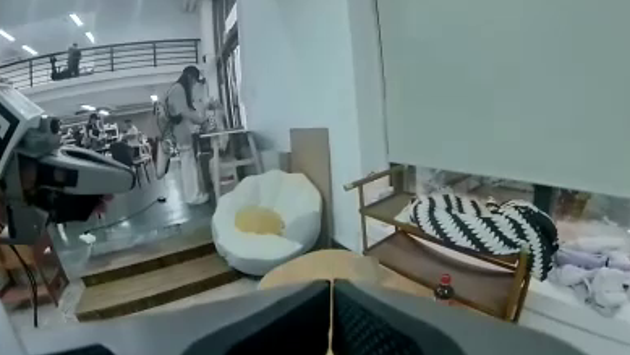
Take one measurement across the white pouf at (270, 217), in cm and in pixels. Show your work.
Actual size ≈ 86.4 cm
Endpoints: (215, 247), (318, 191)
Size in the image = √((318 - 215)² + (247 - 191)²) = 117 px
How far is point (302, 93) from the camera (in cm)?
195.2
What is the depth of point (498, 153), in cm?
99.1
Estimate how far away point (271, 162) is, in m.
2.507
